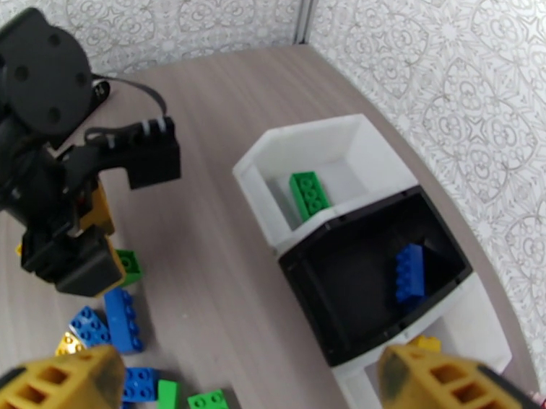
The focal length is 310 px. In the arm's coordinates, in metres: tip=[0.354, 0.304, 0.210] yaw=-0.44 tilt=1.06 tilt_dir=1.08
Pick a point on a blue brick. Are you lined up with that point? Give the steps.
Blue brick: pixel (410, 274)
Going straight down, the gripper lands at: (237, 383)
Error right in the picture ≈ 0.187 m
Error up in the picture ≈ 0.102 m
Picture right, in the arm's axes = (cos(yaw), sin(yaw)) = (cos(-0.44), sin(-0.44)) = (0.905, -0.426)
Picture up, in the arm's axes = (-sin(yaw), cos(yaw)) = (0.426, 0.905)
Move = error right × picture right + error up × picture up = 0.187 × (0.905, -0.426) + 0.102 × (0.426, 0.905) = (0.213, 0.013) m
New position = tip + move = (0.354, 0.304) + (0.213, 0.013) = (0.567, 0.317) m
Length of the move = √(0.213² + 0.013²) = 0.213 m
Lined up (within 0.02 m)? 0.213 ≥ 0.02, so no
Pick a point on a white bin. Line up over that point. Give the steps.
White bin: pixel (257, 170)
Going straight down, the gripper lands at: (237, 383)
Error right in the picture ≈ 0.016 m
Error up in the picture ≈ 0.233 m
Picture right, in the arm's axes = (cos(yaw), sin(yaw)) = (cos(-0.44), sin(-0.44)) = (0.905, -0.426)
Picture up, in the arm's axes = (-sin(yaw), cos(yaw)) = (0.426, 0.905)
Move = error right × picture right + error up × picture up = 0.016 × (0.905, -0.426) + 0.233 × (0.426, 0.905) = (0.114, 0.204) m
New position = tip + move = (0.354, 0.304) + (0.114, 0.204) = (0.468, 0.508) m
Length of the move = √(0.114² + 0.204²) = 0.234 m
Lined up already (within 0.02 m)? 0.234 ≥ 0.02, so no
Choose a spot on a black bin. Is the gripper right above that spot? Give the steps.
Black bin: pixel (308, 278)
Going straight down, the gripper lands at: (237, 383)
Error right in the picture ≈ 0.062 m
Error up in the picture ≈ 0.097 m
Picture right, in the arm's axes = (cos(yaw), sin(yaw)) = (cos(-0.44), sin(-0.44)) = (0.905, -0.426)
Picture up, in the arm's axes = (-sin(yaw), cos(yaw)) = (0.426, 0.905)
Move = error right × picture right + error up × picture up = 0.062 × (0.905, -0.426) + 0.097 × (0.426, 0.905) = (0.097, 0.061) m
New position = tip + move = (0.354, 0.304) + (0.097, 0.061) = (0.451, 0.365) m
Length of the move = √(0.097² + 0.061²) = 0.115 m
Lined up (within 0.02 m)? 0.115 ≥ 0.02, so no
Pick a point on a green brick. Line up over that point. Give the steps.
Green brick: pixel (308, 195)
Going straight down, the gripper lands at: (237, 383)
Error right in the picture ≈ 0.077 m
Error up in the picture ≈ 0.209 m
Picture right, in the arm's axes = (cos(yaw), sin(yaw)) = (cos(-0.44), sin(-0.44)) = (0.905, -0.426)
Picture up, in the arm's axes = (-sin(yaw), cos(yaw)) = (0.426, 0.905)
Move = error right × picture right + error up × picture up = 0.077 × (0.905, -0.426) + 0.209 × (0.426, 0.905) = (0.159, 0.156) m
New position = tip + move = (0.354, 0.304) + (0.159, 0.156) = (0.513, 0.460) m
Length of the move = √(0.159² + 0.156²) = 0.223 m
Lined up already (within 0.02 m)? 0.223 ≥ 0.02, so no
